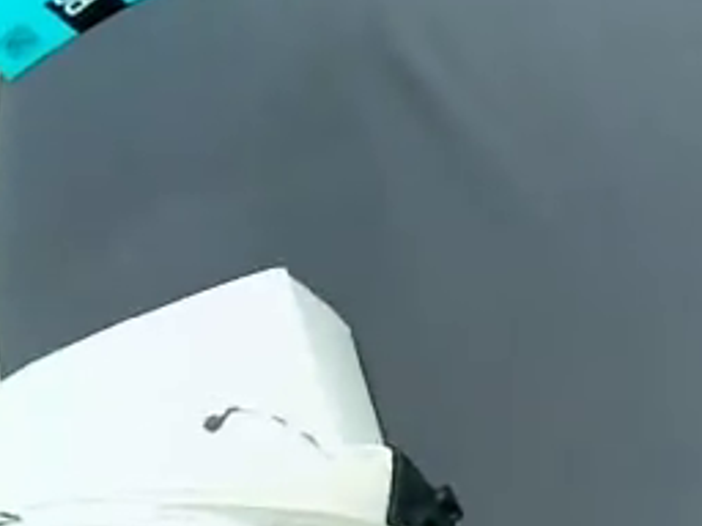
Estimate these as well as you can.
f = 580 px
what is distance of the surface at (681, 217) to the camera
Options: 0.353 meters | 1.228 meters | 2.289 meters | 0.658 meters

0.353 meters

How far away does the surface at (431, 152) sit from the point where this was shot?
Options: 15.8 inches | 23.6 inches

15.8 inches

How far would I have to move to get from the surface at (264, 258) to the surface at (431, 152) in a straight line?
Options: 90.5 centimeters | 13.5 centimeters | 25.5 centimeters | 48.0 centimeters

13.5 centimeters

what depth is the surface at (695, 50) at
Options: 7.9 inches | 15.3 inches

15.3 inches

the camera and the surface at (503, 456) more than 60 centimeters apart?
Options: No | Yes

No

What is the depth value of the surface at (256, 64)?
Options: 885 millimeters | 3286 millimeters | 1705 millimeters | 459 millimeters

459 millimeters

